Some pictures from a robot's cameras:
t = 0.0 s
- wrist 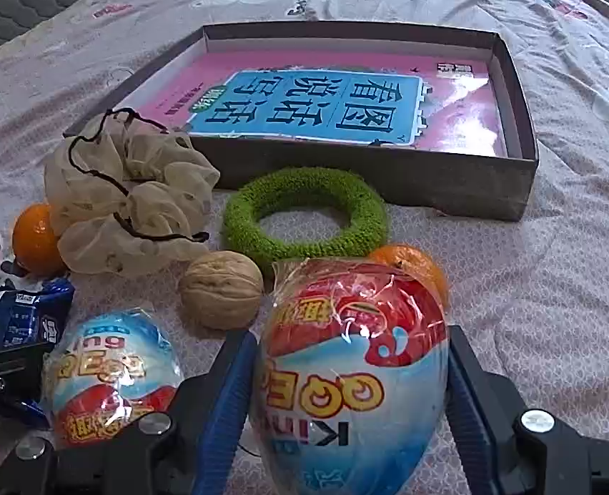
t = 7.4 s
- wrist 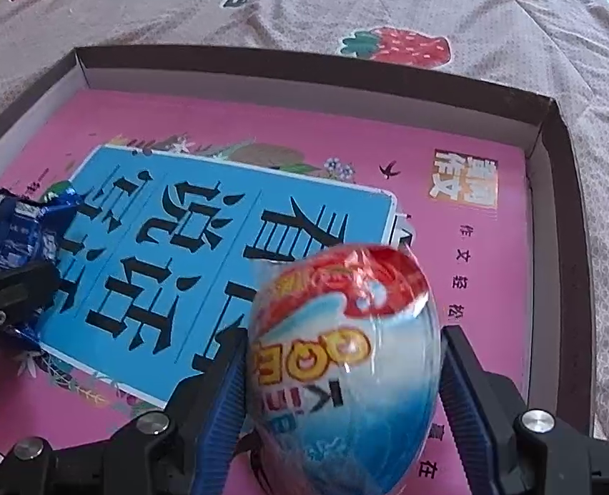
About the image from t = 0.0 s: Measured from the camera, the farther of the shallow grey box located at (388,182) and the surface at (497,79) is the surface at (497,79).
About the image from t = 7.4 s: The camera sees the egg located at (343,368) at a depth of 0.09 metres.
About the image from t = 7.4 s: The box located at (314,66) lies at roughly 0.21 metres from the camera.
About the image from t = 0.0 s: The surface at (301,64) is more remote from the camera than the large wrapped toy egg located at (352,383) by 0.28 metres.
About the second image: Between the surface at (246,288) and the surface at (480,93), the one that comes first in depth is the surface at (246,288).
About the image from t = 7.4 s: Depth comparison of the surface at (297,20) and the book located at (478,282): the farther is the surface at (297,20).
